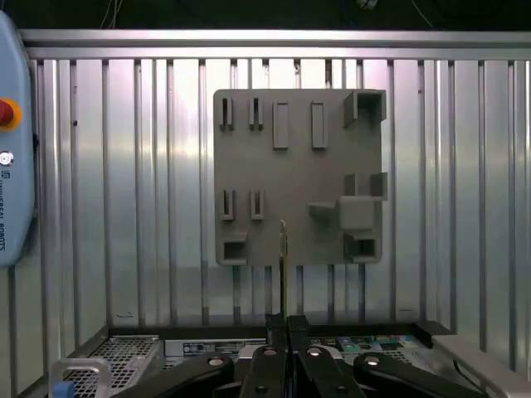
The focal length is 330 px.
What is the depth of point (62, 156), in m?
0.40
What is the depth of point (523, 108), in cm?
42.3
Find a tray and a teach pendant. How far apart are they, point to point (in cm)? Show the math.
Tray: pixel (299, 141), depth ≈ 40.5 cm
Teach pendant: pixel (12, 149), depth ≈ 36.9 cm
Difference in the image plane ≈ 32.9 cm
Depth difference = 40.5 − 36.9 = 3.6 cm
Total distance = √(difference in the image plane² + depth difference²) = √(32.9² + 3.6²) = 33.1 cm
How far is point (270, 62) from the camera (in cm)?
41.1
